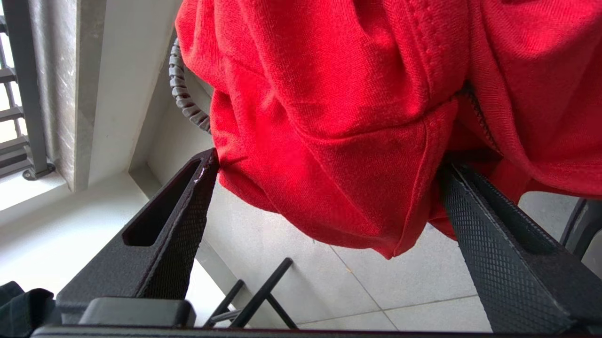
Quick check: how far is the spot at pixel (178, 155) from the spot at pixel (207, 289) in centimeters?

54.3 cm

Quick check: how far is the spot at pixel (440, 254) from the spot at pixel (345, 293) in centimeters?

34.6 cm

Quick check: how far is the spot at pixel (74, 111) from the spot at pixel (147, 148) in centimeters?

45.2 cm

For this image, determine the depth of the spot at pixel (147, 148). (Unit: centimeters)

109.6 cm

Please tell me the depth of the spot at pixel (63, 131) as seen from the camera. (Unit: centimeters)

74.8 cm

